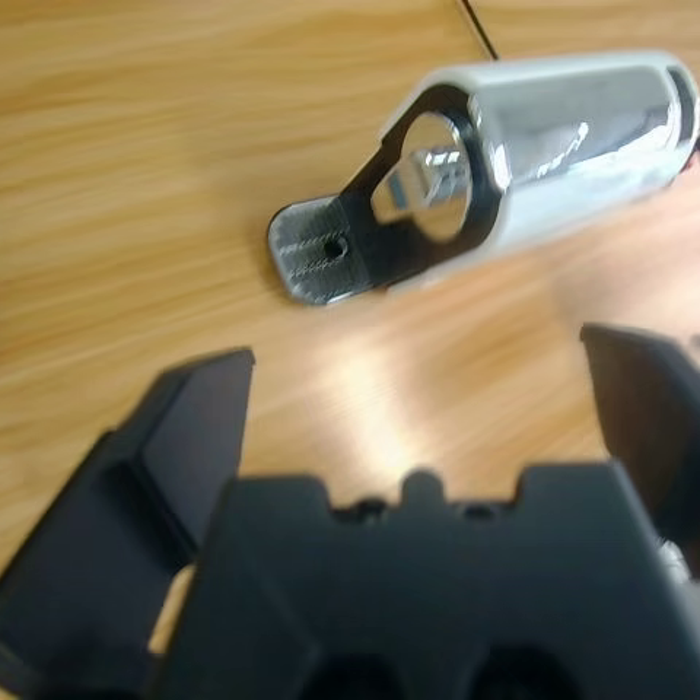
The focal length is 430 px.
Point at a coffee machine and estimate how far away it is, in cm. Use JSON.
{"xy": [502, 156], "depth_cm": 22.2}
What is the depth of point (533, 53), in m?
0.510
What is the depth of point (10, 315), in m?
0.287
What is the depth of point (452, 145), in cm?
22.9
